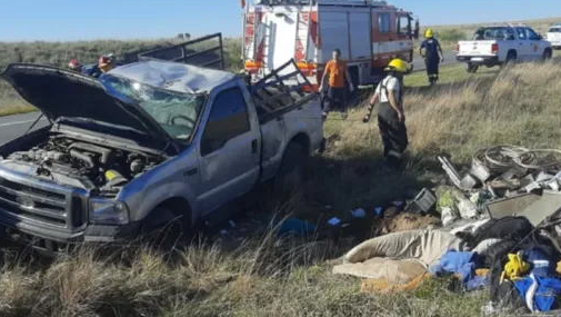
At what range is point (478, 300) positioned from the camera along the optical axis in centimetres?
415

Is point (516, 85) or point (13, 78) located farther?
point (516, 85)

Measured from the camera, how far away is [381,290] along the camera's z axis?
4427mm

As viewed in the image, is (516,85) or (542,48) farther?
(542,48)

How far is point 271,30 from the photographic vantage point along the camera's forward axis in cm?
1611

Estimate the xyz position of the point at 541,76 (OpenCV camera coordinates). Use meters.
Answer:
(7.11, -2.24, 16.35)

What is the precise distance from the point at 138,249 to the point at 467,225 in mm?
3165

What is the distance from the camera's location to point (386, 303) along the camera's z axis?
4.08m

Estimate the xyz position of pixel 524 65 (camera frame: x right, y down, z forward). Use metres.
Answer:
(7.56, -2.89, 18.59)

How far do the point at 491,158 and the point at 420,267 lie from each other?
370cm

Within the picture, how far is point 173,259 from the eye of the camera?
5495 millimetres

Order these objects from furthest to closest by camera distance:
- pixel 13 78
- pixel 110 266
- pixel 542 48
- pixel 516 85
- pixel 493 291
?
1. pixel 542 48
2. pixel 516 85
3. pixel 13 78
4. pixel 110 266
5. pixel 493 291

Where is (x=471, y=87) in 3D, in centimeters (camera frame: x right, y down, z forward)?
(463, -172, 1464)

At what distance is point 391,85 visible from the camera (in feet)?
28.7

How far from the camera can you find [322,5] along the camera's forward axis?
51.1ft

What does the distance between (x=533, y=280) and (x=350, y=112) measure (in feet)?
31.7

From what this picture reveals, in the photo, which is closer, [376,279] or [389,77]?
[376,279]

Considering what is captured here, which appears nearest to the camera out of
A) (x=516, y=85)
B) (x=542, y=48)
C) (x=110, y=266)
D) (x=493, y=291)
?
(x=493, y=291)

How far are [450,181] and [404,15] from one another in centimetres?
1247

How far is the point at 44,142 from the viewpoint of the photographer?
6461mm

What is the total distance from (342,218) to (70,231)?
124 inches

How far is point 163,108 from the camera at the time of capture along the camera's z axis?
21.2 feet

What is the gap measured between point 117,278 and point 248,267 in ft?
3.68
